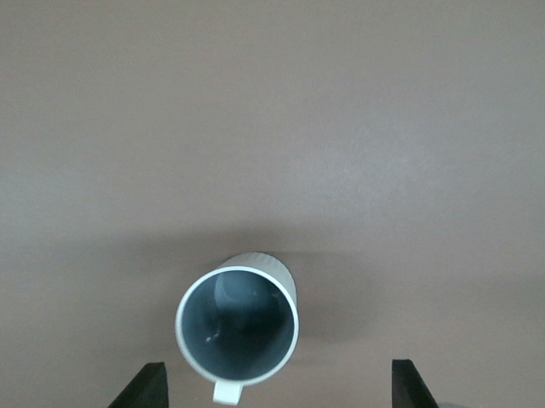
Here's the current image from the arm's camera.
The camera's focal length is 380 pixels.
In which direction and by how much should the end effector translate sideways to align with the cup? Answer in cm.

4.7 left

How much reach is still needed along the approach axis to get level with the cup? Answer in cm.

17.3

